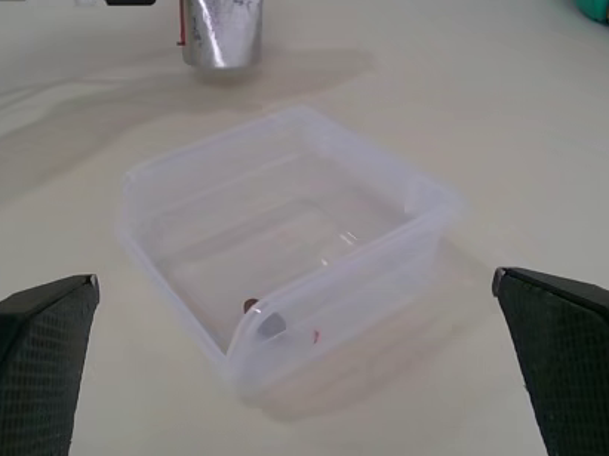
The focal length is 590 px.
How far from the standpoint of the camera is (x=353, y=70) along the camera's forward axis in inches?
16.57

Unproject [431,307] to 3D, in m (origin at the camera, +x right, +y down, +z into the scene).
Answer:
(0.051, 0.032, 0.245)

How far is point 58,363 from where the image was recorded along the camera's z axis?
8.0cm

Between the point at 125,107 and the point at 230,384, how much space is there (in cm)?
23.3

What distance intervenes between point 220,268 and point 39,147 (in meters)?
0.16

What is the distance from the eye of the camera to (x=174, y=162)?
250 mm

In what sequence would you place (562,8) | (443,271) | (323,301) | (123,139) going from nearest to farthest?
(323,301), (443,271), (123,139), (562,8)

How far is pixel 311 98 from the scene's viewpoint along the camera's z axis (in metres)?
0.39

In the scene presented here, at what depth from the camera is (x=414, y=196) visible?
0.28m

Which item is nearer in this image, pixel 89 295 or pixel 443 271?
pixel 89 295

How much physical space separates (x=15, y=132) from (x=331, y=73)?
0.701 feet

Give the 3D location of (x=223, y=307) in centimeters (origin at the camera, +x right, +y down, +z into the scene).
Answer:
(-3.4, 3.3, 24.1)

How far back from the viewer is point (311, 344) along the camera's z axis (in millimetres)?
214

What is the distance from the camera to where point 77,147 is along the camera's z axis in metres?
0.34

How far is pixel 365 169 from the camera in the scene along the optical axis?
0.30 metres

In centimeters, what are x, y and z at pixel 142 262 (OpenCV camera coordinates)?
(-7.1, 1.5, 25.2)

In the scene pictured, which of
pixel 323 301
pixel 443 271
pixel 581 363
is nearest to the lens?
pixel 581 363

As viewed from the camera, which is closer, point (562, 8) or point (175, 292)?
point (175, 292)

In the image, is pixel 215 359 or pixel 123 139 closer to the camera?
pixel 215 359

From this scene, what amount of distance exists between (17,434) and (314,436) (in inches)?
5.67

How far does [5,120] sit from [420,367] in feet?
0.98

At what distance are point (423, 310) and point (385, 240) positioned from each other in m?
0.05

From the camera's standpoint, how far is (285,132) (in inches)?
11.36
